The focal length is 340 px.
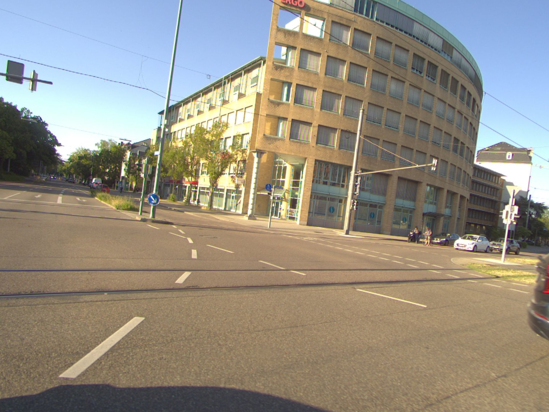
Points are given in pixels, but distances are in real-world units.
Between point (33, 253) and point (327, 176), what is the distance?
37.2 meters

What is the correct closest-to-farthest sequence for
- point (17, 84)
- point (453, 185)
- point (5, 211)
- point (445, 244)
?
point (5, 211) → point (17, 84) → point (445, 244) → point (453, 185)

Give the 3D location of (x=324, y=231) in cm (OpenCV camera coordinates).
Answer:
(486, 236, 3219)

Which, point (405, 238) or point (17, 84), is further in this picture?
point (405, 238)

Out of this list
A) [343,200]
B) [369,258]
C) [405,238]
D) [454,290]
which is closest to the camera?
[454,290]

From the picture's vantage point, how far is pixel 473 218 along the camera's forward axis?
76741 mm

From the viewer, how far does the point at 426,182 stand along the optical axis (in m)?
41.8

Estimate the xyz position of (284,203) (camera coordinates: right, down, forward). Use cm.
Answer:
(132, -27, 4253)

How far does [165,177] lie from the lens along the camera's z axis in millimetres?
64154

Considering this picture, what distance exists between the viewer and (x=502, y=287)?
33.3 ft

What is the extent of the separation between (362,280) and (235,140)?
35046mm

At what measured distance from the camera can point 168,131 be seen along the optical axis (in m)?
77.1

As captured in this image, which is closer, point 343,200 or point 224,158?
point 343,200

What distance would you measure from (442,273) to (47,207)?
2051 cm

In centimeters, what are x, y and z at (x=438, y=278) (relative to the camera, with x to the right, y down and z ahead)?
(528, 225, 1056)

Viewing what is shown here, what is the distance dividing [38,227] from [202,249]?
532cm

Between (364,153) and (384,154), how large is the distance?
277 cm

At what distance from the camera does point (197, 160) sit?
167ft

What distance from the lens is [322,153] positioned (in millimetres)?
35556

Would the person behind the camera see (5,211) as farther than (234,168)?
No

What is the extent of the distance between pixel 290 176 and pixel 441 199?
21069 mm

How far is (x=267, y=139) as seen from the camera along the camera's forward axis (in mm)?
34474

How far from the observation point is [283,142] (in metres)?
34.7
